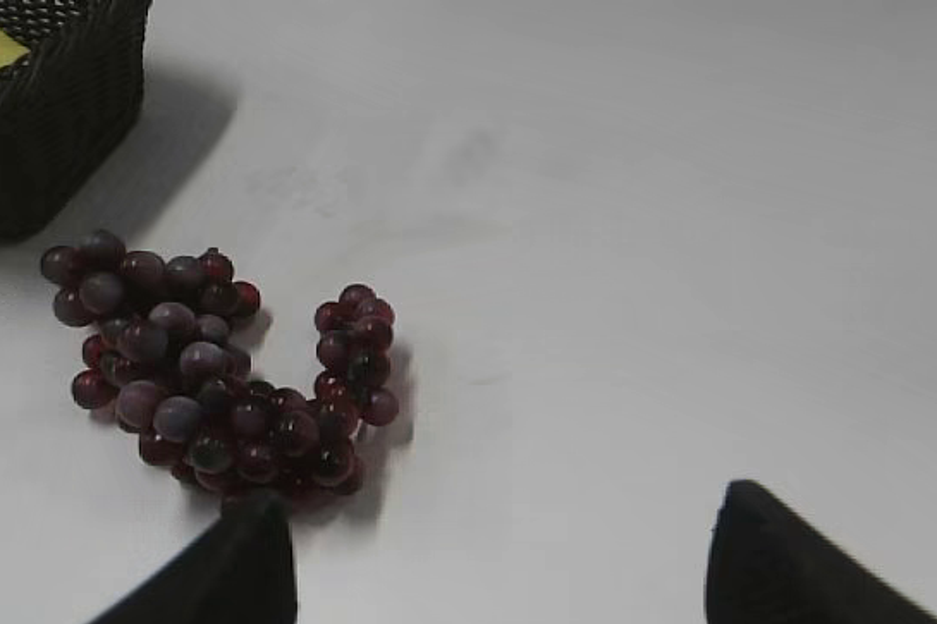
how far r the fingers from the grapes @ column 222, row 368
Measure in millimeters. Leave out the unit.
252
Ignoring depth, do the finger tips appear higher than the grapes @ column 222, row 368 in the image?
no
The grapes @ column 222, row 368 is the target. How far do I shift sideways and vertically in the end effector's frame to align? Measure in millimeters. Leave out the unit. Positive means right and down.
[-111, 64]
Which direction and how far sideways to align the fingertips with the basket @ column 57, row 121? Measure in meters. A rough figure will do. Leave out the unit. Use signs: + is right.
-0.21
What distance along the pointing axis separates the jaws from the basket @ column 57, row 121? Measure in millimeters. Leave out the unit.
331
